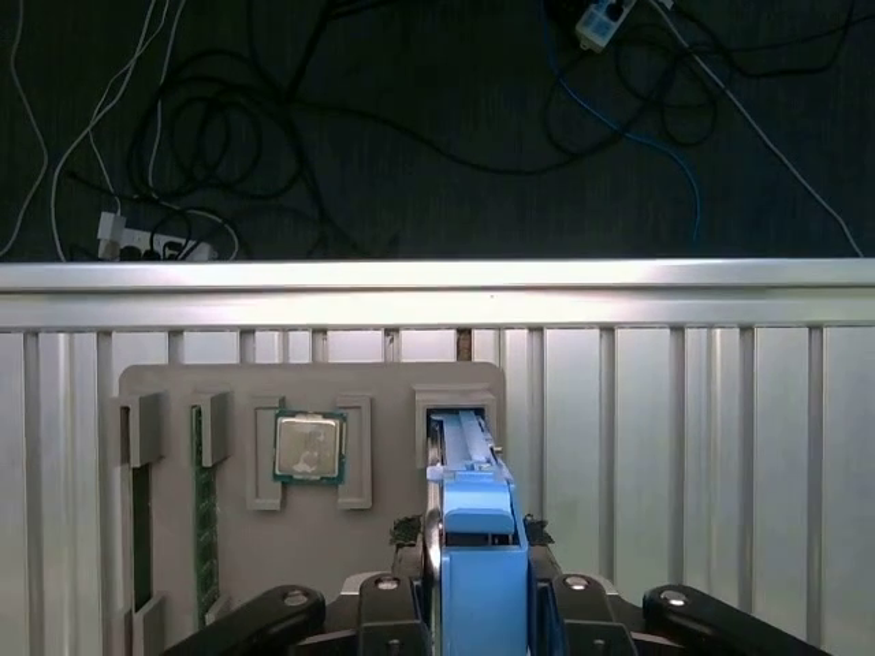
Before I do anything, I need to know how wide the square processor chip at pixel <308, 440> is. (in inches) 1.4 inches.
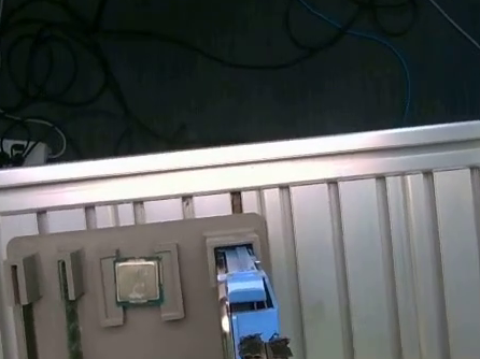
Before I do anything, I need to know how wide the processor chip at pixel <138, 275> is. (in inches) 1.3 inches.
